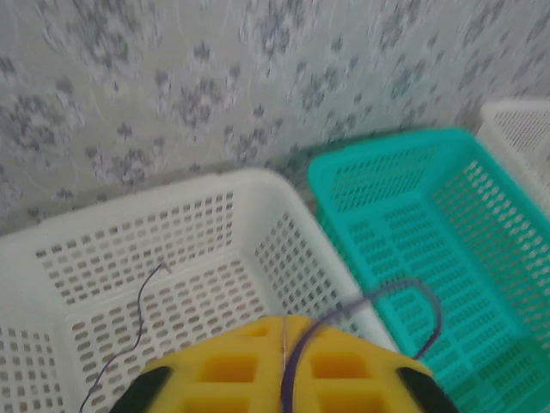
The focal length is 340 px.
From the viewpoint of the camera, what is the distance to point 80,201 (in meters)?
0.307

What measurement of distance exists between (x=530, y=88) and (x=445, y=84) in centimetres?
23.0

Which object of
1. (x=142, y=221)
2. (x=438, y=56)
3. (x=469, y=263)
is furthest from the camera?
(x=469, y=263)

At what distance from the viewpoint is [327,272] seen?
11.35 inches

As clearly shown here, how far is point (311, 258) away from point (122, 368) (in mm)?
193

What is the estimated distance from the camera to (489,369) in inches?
15.00

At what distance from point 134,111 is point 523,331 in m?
0.497

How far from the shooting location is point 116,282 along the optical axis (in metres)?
0.315

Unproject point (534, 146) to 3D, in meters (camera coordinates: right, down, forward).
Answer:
(0.466, -0.110, 0.607)

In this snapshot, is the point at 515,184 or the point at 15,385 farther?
the point at 515,184

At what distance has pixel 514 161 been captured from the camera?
437 millimetres

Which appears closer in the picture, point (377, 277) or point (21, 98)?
point (21, 98)

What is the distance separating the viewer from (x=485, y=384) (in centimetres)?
37.0

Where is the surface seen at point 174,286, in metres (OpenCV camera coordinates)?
(-0.107, 0.081, 0.343)

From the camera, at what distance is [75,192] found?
0.967ft

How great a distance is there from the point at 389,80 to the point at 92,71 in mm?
277

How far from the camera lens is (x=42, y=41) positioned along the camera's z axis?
18.6 centimetres

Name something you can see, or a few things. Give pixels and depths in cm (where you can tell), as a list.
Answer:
- thin dark cable [411,283]
- teal basket [378,185]: 43.4 cm
